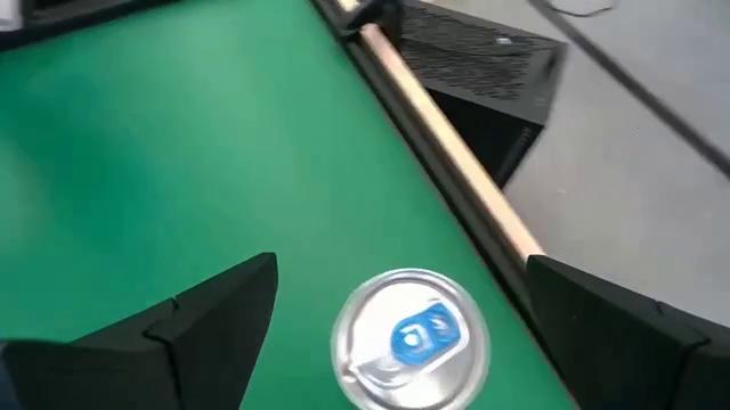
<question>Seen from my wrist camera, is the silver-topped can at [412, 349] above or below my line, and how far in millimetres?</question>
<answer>Down: 31 mm</answer>
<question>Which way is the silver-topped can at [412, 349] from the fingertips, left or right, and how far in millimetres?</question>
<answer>Right: 3 mm</answer>
